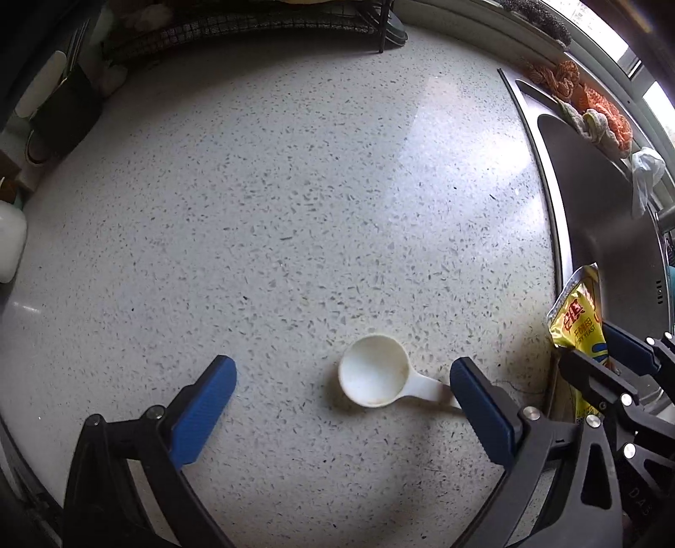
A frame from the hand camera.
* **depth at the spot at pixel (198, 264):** 11.9 centimetres.
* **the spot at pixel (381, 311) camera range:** 11.9 centimetres.
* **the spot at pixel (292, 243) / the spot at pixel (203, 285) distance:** 5.0 centimetres.
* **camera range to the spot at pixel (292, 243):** 12.4 centimetres.
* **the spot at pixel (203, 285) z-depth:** 11.7 centimetres.
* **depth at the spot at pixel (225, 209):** 12.7 centimetres.
